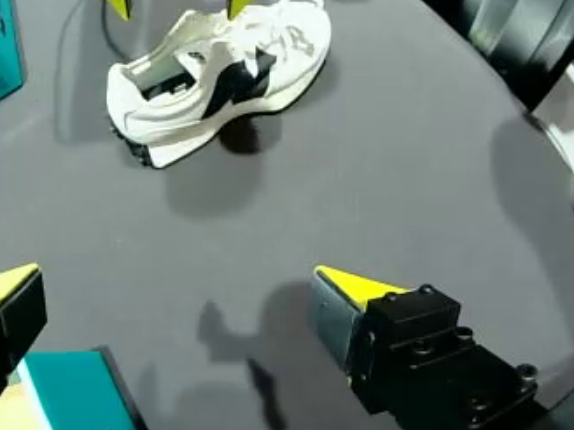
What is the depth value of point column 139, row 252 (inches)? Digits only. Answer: 14.3
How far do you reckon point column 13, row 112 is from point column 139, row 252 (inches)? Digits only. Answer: 11.5
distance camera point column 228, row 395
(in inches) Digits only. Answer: 12.9
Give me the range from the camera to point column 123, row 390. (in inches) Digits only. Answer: 12.5
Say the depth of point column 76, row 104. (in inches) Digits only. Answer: 16.2
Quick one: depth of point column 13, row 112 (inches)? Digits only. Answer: 15.8
